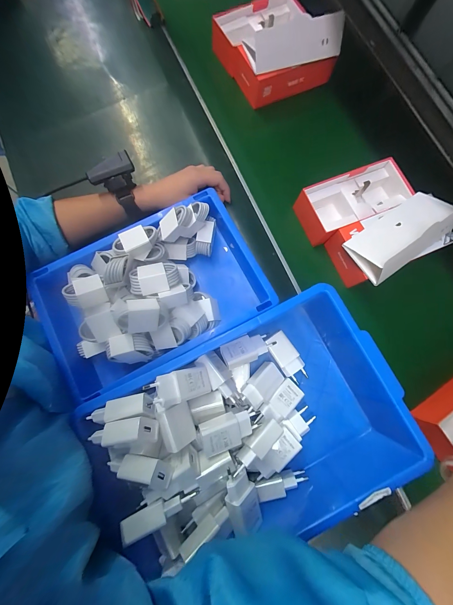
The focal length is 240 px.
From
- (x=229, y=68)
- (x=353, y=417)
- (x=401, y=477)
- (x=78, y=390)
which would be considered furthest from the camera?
(x=229, y=68)

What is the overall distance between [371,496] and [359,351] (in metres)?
0.158

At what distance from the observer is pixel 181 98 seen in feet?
1.547

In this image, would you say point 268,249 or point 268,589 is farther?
point 268,249

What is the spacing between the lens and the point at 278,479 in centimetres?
32.0

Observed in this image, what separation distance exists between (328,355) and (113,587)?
0.344 m

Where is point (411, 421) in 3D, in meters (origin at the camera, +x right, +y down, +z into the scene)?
(0.219, 0.140, 0.280)

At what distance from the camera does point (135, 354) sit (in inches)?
12.28

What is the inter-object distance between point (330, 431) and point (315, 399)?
4.9 cm

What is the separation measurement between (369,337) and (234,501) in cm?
25.5

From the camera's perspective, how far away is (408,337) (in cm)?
62.5

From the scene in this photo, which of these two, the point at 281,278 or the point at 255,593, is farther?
the point at 281,278

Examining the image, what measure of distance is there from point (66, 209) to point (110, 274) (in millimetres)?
168

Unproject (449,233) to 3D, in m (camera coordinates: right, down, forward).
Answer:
(0.359, -0.111, 0.381)

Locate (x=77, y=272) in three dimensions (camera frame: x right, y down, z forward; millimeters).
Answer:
(-220, -45, 349)

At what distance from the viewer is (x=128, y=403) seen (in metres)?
0.275

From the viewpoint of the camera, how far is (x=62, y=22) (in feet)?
1.715

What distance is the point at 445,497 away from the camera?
236 millimetres

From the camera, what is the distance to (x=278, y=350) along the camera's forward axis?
360 millimetres

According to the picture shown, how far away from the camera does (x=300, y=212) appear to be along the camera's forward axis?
0.421 m

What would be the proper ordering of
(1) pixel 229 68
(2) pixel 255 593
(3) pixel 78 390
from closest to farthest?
(2) pixel 255 593
(3) pixel 78 390
(1) pixel 229 68

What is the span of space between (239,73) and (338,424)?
0.654 metres

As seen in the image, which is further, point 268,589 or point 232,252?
point 232,252
